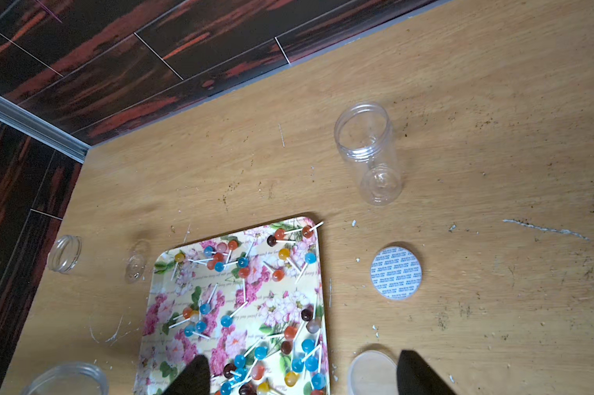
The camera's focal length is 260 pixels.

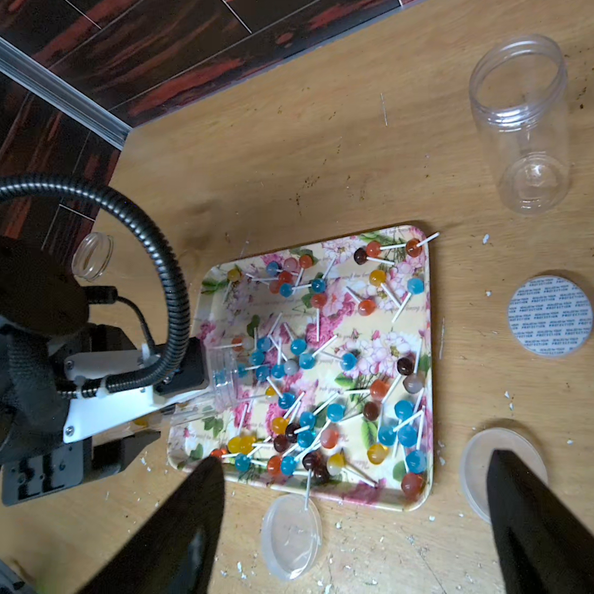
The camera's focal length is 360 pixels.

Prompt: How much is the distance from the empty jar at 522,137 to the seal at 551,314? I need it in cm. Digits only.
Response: 11.6

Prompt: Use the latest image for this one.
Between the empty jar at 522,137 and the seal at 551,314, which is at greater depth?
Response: seal

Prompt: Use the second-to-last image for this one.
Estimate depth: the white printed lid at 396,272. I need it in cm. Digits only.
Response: 28.3

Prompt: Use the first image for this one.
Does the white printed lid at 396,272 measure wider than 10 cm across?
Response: nope

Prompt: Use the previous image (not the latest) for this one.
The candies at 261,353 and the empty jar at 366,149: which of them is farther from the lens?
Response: candies

